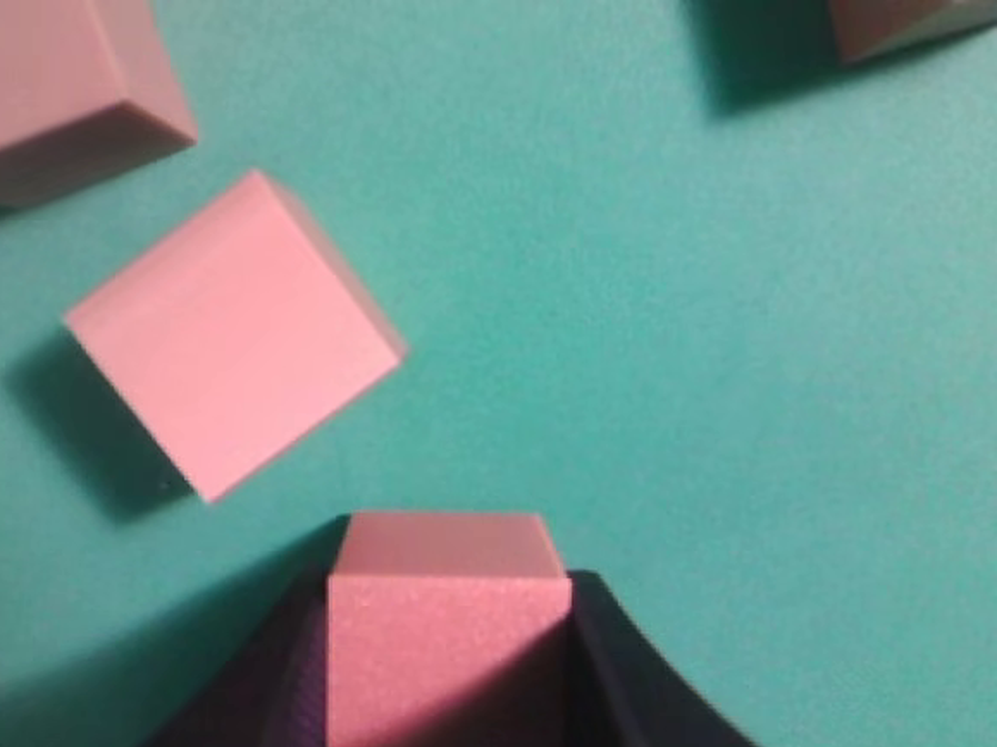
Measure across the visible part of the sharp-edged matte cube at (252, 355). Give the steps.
Actual span ≈ 3.0 cm
Opposite edges: (165, 240), (308, 429)
Apparent span = √((308 - 165)² + (429 - 240)²) = 237 px
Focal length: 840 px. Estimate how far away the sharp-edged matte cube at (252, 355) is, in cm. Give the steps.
Depth = focal length · actual span / apparent span = 840 · 3.0 / 237 = 10.6 cm
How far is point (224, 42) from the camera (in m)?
0.131
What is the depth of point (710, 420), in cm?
13.8
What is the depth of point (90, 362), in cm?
13.7
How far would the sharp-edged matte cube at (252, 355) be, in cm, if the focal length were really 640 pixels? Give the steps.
Depth = focal length · actual span / apparent span = 640 · 3.0 / 237 = 8.1 cm
